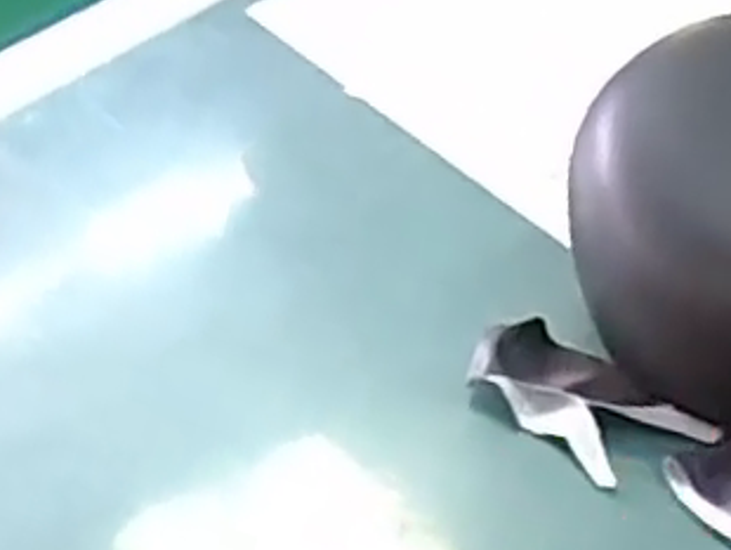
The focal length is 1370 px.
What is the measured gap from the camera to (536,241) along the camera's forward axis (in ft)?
1.61

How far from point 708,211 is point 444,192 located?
122 mm

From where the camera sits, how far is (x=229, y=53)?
0.58 metres

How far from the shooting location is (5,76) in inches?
23.29

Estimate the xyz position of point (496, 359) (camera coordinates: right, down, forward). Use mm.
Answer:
(41, 27, 442)

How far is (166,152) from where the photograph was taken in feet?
1.78

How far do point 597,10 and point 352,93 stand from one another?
127 mm

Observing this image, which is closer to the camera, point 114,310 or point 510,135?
point 114,310

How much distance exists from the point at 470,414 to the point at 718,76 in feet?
0.44

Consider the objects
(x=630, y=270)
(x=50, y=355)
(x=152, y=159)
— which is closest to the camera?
(x=630, y=270)

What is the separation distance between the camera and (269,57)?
1.901 feet

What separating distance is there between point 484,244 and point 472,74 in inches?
5.04

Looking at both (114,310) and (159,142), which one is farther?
(159,142)

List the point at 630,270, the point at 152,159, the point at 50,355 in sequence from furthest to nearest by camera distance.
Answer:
the point at 152,159
the point at 50,355
the point at 630,270

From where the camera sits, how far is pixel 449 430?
17.18 inches

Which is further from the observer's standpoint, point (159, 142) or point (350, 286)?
point (159, 142)

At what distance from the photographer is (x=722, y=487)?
41.1cm

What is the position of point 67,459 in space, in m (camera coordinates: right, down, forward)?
(-0.098, 0.061, 0.450)

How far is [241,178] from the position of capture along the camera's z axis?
1.738ft

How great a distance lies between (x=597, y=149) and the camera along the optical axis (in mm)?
438

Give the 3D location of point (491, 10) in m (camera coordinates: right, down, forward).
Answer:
(0.057, -0.121, 0.626)

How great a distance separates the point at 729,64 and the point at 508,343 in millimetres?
115

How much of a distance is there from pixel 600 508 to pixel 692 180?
0.335ft
